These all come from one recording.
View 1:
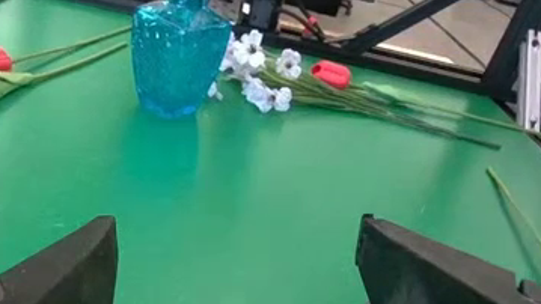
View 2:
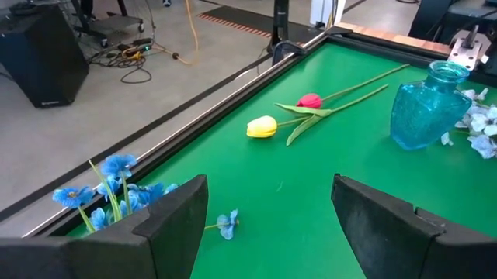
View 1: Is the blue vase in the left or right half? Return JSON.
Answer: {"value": "left"}
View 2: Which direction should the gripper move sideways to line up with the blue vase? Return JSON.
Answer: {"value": "right"}
